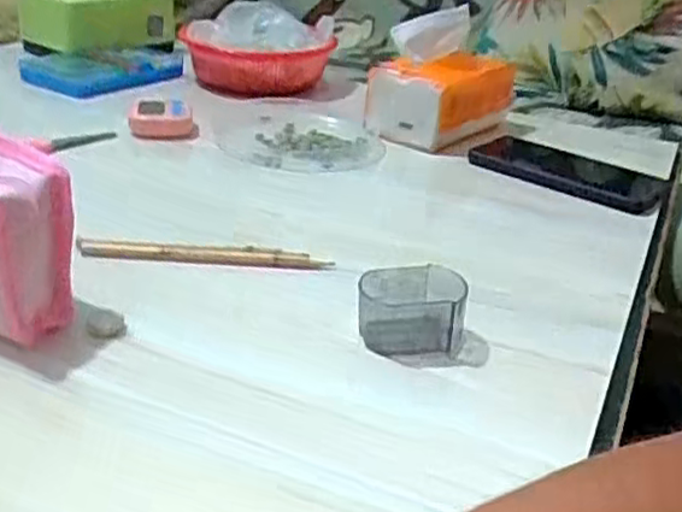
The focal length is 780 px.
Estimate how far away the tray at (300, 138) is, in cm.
73.2
